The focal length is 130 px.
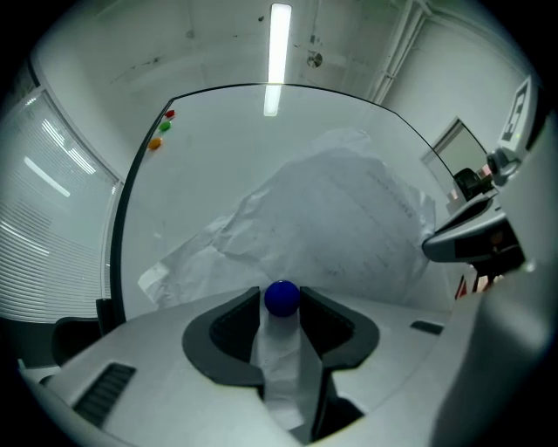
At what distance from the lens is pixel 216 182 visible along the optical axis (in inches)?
5.65

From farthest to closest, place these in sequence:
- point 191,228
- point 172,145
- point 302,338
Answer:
point 172,145 > point 191,228 > point 302,338

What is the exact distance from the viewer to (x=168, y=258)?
0.342 feet

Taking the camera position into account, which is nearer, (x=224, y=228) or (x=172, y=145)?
(x=224, y=228)

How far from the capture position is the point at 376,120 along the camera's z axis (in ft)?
1.05

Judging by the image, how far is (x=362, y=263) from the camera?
12.3 cm

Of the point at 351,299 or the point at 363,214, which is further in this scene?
the point at 363,214

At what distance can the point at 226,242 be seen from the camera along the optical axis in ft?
0.39

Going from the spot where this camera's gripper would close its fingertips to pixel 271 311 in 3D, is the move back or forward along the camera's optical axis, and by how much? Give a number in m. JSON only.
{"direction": "back", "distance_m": 0.020}

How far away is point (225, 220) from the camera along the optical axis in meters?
0.13

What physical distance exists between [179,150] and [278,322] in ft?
0.86

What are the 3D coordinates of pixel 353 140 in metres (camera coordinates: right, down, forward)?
(0.154, -0.172, 0.223)

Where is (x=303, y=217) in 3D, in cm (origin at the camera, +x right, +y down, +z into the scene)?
(2.7, -0.6, 13.7)

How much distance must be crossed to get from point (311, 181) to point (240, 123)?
0.18 m

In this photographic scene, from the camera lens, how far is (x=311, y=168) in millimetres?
169

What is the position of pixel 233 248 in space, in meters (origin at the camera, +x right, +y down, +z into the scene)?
(-0.042, 0.023, 0.116)

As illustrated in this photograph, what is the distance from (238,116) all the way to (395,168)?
33.7 centimetres

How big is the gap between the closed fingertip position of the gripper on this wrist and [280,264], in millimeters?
18

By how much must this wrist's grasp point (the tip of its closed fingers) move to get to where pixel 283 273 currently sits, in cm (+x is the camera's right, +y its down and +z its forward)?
(-0.3, -0.9, 0.2)

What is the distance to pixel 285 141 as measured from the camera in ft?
0.62

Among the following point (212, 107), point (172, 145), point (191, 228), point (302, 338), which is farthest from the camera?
point (212, 107)

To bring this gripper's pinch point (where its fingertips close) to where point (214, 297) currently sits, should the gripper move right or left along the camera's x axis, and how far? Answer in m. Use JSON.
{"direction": "left", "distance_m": 0.063}

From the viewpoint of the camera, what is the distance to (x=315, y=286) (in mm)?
110

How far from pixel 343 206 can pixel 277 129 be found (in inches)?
6.78

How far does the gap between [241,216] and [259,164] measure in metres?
0.08

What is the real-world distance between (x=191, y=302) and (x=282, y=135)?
0.25 meters
